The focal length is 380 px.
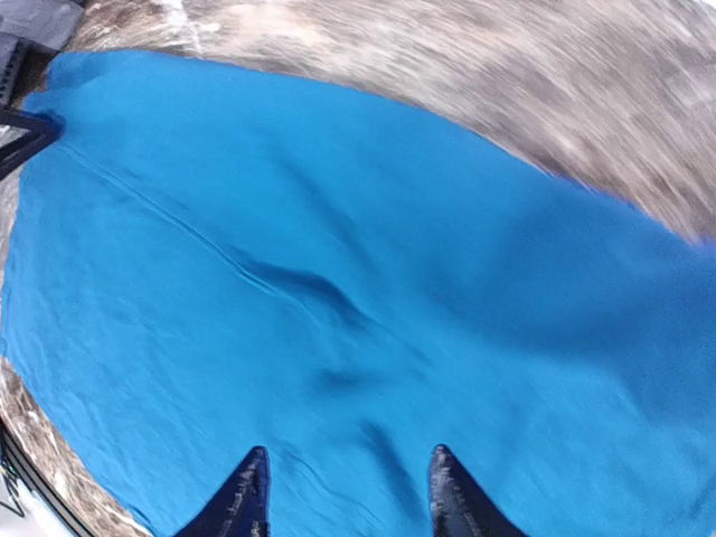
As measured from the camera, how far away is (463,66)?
6.27 inches

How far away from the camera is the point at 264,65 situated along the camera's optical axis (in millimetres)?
197

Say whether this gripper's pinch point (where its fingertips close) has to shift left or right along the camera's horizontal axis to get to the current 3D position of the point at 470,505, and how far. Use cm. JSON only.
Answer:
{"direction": "right", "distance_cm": 2.4}

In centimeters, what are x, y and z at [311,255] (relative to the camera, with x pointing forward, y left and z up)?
(17.9, 1.7, 0.6)

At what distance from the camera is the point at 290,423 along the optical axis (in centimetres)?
18.7

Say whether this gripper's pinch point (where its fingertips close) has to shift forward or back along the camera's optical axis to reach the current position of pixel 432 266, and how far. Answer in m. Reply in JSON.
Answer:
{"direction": "forward", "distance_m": 0.062}

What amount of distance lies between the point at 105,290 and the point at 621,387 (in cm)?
31.2

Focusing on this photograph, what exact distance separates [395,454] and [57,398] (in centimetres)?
31.8

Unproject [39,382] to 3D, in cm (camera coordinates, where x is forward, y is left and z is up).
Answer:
(29.0, 31.2, -11.4)

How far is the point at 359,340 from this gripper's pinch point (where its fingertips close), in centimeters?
8.3

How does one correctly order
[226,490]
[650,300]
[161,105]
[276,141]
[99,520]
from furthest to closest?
[99,520], [161,105], [276,141], [650,300], [226,490]

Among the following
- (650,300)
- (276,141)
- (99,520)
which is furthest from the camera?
(99,520)

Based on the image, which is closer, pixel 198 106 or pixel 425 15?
pixel 425 15

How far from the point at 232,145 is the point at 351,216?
0.269 feet

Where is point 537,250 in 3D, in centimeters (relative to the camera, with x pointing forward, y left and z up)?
(13.6, -7.4, 0.7)

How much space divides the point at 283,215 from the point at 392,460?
0.13 m

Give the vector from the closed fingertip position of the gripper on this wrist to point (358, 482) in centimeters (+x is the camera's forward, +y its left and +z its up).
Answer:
(8.0, -0.5, -5.6)

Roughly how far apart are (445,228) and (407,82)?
76 mm

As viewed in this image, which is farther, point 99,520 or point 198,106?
point 99,520

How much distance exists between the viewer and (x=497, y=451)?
15.0 cm

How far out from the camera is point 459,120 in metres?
0.16

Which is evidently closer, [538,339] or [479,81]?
[538,339]

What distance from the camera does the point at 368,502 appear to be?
6.76 inches

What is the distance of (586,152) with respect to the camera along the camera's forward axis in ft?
0.46

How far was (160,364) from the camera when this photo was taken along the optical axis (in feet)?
0.72

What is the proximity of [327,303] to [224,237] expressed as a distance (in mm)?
69

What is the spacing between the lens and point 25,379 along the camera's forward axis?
0.31 m
